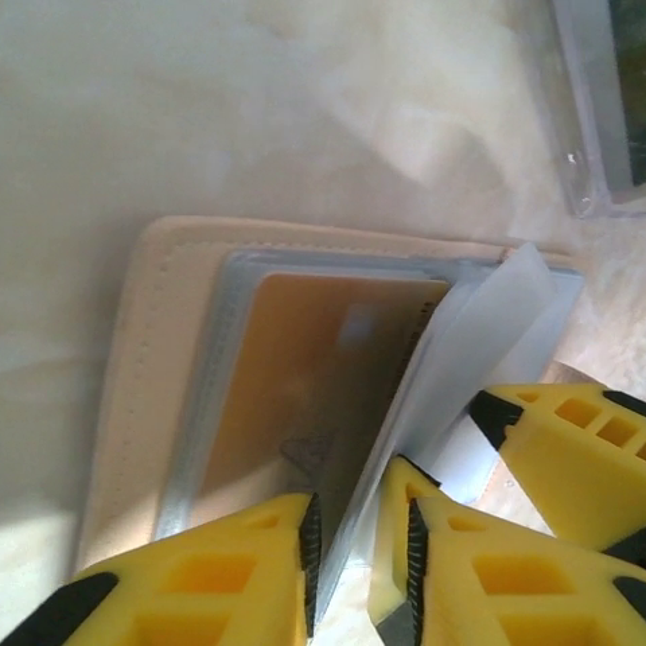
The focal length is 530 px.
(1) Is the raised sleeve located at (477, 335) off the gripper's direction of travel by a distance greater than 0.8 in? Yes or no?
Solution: yes
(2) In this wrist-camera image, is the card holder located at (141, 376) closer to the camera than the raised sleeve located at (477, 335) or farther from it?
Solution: closer
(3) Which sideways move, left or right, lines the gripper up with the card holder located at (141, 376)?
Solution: left
